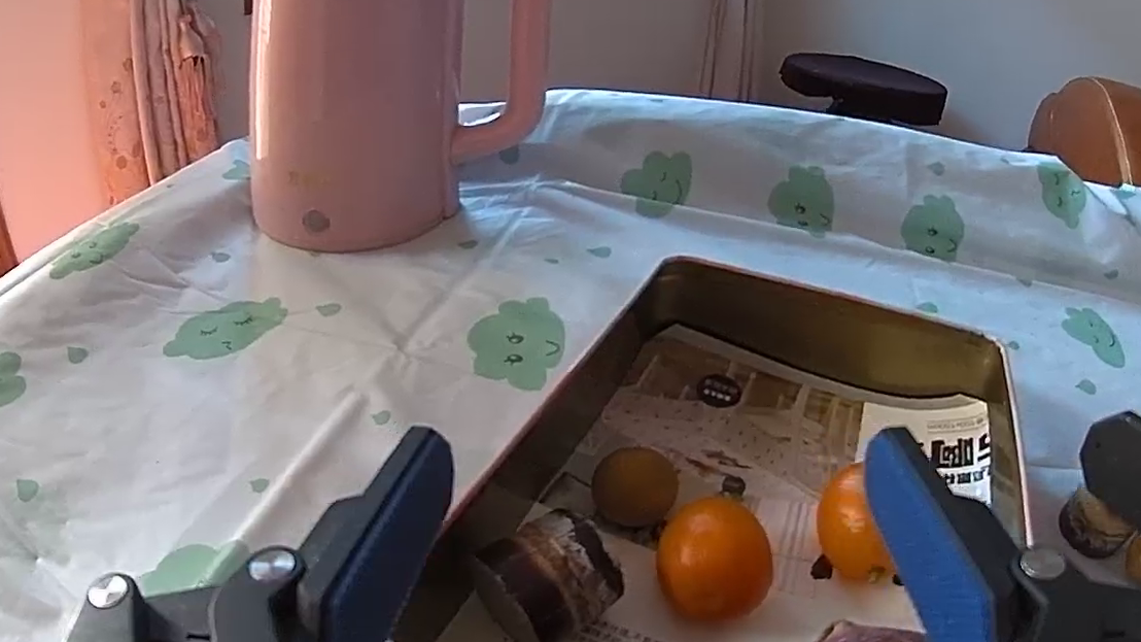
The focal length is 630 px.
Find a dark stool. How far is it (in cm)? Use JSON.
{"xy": [865, 80], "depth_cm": 193.9}
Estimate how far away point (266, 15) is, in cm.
28.1
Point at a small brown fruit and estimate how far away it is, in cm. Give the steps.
Position in the image: (635, 484)
Endpoints: (591, 488), (679, 488)
Size in pixels = 679 - 591 = 88 px
Real size ≈ 2.8 cm
Depth = focal length * real size / size in pixels = 630 * 2.8 / 88 = 20.0 cm
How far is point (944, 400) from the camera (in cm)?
25.1
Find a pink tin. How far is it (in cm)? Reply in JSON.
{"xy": [829, 307], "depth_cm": 25.5}
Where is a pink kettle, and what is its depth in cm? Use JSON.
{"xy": [386, 80], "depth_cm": 31.7}
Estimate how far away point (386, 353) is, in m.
0.259
